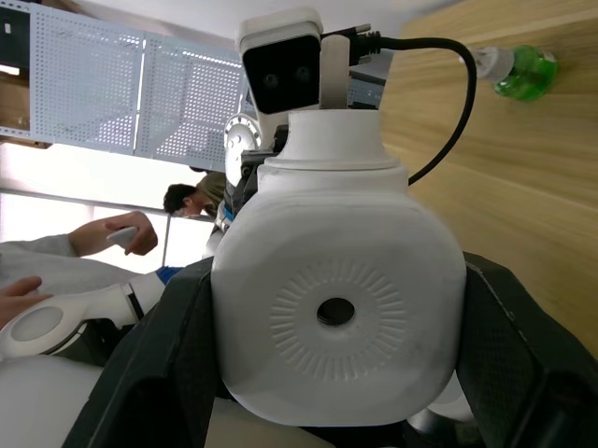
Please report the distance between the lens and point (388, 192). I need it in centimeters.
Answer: 8.0 cm
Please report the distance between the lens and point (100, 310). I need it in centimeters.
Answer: 32.0 cm
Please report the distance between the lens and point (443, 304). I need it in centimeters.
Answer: 7.9 cm
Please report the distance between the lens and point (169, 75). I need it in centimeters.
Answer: 131.6 cm
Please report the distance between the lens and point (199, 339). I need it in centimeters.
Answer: 7.3 cm
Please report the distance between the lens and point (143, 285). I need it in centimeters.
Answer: 35.5 cm
